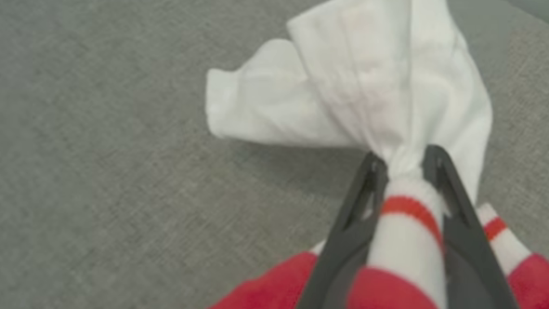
Input: What's the distance between the surface at (50,48) and the surface at (168,263)?
Output: About 0.101 meters.
Input: Give the depth of the surface at (50,48) relative to the camera.
Output: About 0.190 meters.
Input: How far off is the surface at (176,87) from whoever took this picture?
Output: About 0.173 meters.
Input: How far away from the viewer does the surface at (35,55) sit?
Output: About 0.189 meters.
Input: Give me the direct distance from the surface at (503,110) to the surface at (176,87).
Output: About 0.120 meters.
